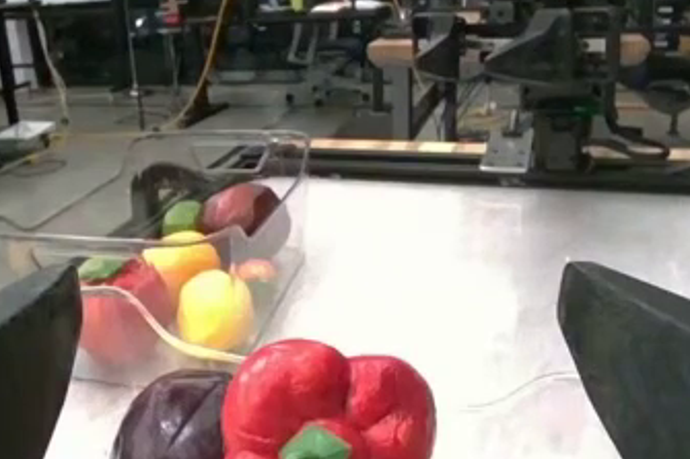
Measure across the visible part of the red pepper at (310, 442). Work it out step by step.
Physical span ≈ 6.4 cm
Endpoints: (225, 442), (433, 442)
Span in pixels = 433 − 225 = 208 px
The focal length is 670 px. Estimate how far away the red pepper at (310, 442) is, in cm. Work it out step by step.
Distance from the camera = focal length × physical span / span in pixels = 670 × 6.4 / 208 = 20.6 cm
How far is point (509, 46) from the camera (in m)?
0.52
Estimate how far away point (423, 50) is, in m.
0.56
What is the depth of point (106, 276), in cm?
43.5
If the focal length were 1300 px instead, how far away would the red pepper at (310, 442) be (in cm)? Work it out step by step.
Distance from the camera = focal length × physical span / span in pixels = 1300 × 6.4 / 208 = 40.0 cm
